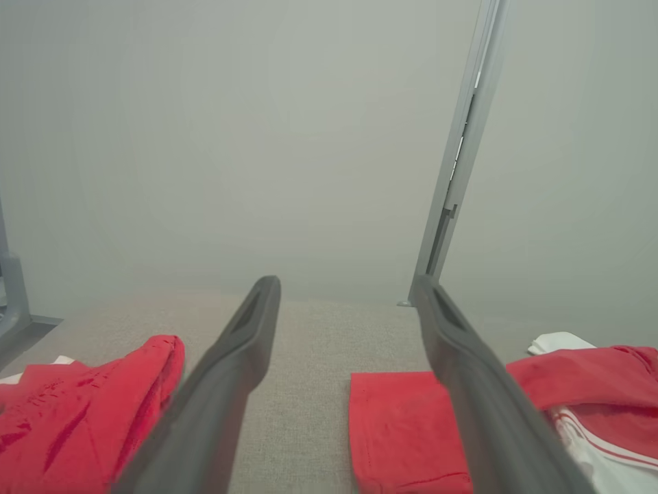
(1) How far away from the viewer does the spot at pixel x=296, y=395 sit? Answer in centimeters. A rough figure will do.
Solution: 31 cm
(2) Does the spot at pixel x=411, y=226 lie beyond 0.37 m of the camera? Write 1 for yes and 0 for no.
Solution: 1
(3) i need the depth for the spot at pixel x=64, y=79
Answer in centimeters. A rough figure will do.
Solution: 69 cm
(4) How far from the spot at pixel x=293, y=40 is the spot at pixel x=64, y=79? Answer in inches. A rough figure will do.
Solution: 18 in
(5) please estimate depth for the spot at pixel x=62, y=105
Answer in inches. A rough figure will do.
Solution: 28 in
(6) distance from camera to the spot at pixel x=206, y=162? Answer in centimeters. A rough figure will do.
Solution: 74 cm
